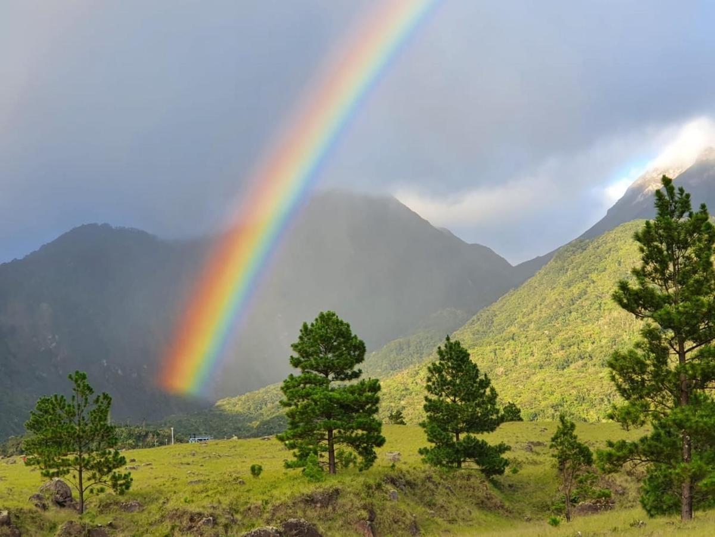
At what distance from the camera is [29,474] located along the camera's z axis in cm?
6322

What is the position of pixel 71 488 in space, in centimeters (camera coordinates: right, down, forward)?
(-2704, 2079, 4497)

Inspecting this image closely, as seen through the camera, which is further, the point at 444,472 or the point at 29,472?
the point at 29,472

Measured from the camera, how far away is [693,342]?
968 inches

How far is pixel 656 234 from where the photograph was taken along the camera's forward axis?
23.7 m

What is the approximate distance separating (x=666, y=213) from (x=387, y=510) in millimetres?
28020

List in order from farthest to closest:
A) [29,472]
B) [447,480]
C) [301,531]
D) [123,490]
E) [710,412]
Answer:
[29,472]
[447,480]
[123,490]
[301,531]
[710,412]

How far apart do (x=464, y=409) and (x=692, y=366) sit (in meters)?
28.6

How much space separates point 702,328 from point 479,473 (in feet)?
107

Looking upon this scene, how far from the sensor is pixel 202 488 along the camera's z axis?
41.9 metres

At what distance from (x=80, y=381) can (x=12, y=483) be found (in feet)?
88.2

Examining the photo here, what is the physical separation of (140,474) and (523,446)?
56026 millimetres

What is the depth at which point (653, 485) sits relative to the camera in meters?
23.4

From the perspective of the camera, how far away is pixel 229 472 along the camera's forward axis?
5728 centimetres

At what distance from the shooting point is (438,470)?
157 ft

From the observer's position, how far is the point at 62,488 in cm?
4222

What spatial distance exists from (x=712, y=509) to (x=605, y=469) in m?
8.09

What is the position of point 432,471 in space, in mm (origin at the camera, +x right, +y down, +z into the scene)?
(7405, 20091, 47156)

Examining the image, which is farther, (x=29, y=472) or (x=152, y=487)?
(x=29, y=472)

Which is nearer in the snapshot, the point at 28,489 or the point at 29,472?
the point at 28,489

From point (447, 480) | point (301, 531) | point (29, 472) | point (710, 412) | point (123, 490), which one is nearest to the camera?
point (710, 412)

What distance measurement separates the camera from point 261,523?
33188 millimetres

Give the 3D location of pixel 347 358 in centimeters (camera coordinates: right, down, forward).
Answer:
(-88, 759, 4003)
